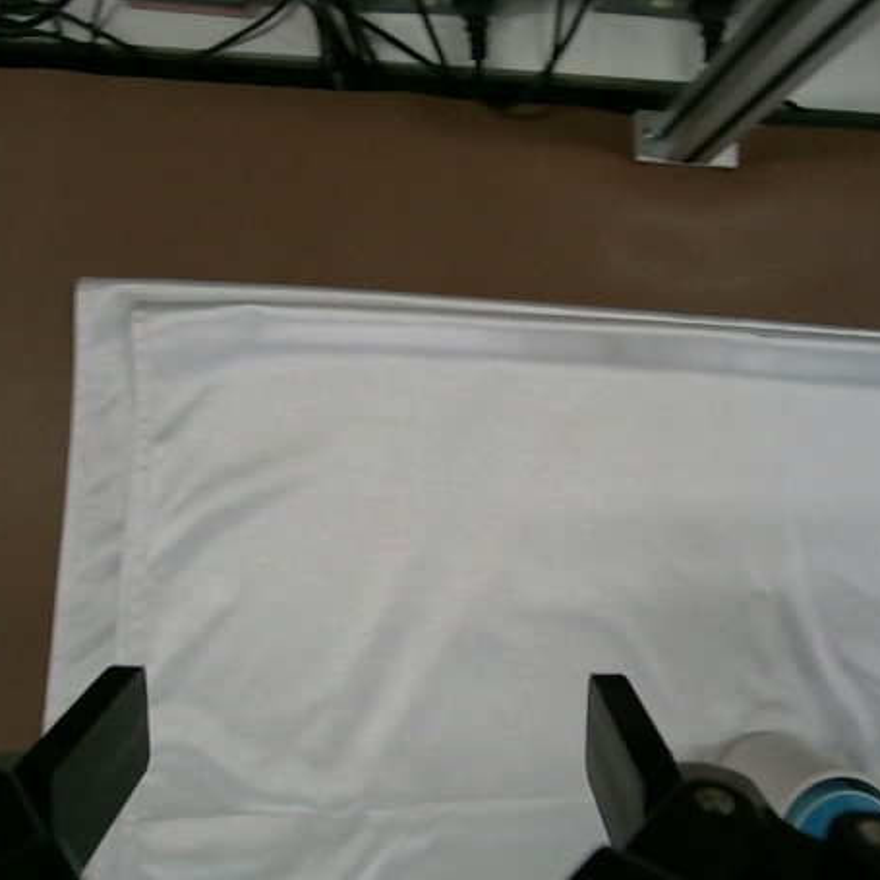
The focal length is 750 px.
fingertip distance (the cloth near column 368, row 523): 370 millimetres
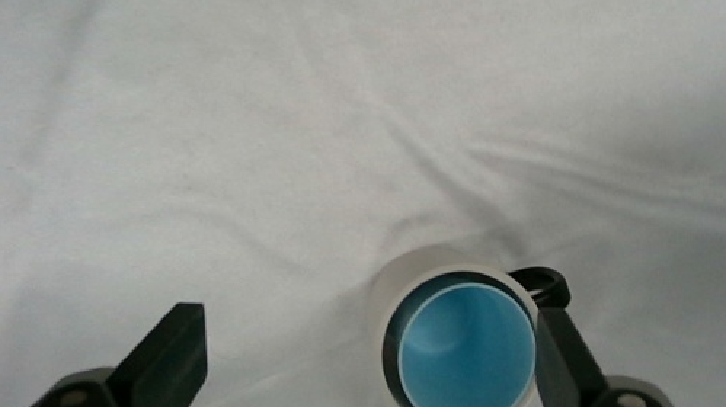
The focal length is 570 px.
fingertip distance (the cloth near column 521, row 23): 285 millimetres
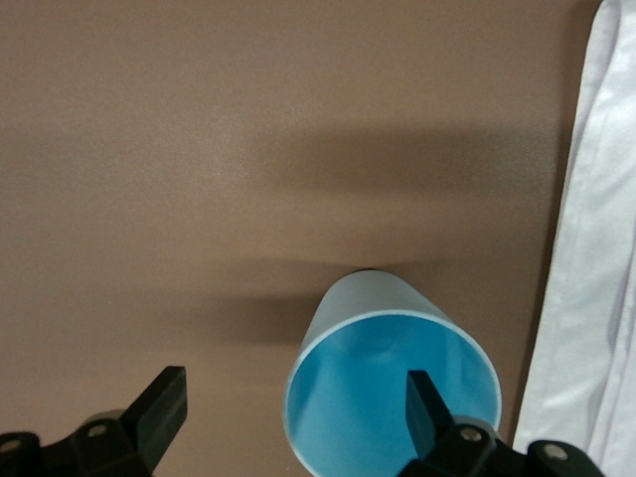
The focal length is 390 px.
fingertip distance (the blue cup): 66 millimetres
